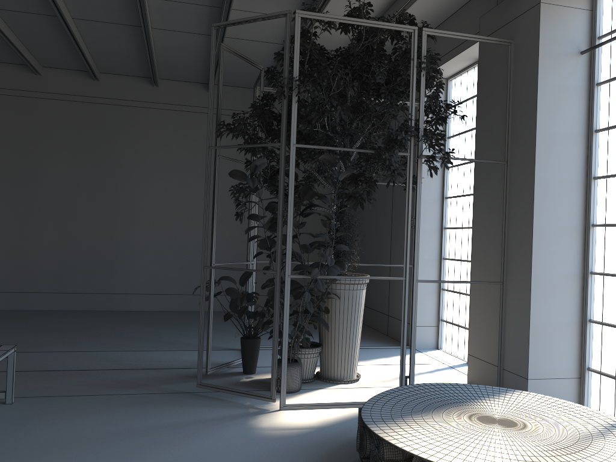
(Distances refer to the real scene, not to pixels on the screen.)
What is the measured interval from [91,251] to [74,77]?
3.15 meters

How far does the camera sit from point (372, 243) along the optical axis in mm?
9127

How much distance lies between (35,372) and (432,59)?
4.93 metres

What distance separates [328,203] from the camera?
4.54 metres

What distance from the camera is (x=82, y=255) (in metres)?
9.62

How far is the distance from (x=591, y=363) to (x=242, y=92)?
778 cm

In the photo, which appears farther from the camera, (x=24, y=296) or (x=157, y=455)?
(x=24, y=296)

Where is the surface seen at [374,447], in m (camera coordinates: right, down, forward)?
(0.39, 1.27, 3.13)

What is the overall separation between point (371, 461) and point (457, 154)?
492 centimetres

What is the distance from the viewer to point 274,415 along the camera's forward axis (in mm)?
4379

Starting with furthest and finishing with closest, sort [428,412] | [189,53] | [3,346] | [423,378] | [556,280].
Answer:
[189,53]
[423,378]
[556,280]
[3,346]
[428,412]

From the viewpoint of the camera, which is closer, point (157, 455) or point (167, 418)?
point (157, 455)

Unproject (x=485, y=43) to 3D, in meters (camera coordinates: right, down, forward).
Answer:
(1.84, -1.94, 5.53)

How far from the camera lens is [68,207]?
9.57 m

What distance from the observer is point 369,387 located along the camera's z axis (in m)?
5.31

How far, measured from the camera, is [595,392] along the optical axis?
4.63 meters

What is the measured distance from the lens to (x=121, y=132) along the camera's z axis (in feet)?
32.1

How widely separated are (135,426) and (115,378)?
144 cm

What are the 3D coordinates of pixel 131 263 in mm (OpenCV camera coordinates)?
(-3249, 592, 9818)

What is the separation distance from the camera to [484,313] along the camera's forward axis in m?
5.33

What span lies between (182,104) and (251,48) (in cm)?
245

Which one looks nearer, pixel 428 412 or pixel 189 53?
pixel 428 412

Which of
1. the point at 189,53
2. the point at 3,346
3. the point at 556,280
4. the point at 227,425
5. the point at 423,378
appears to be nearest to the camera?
the point at 227,425
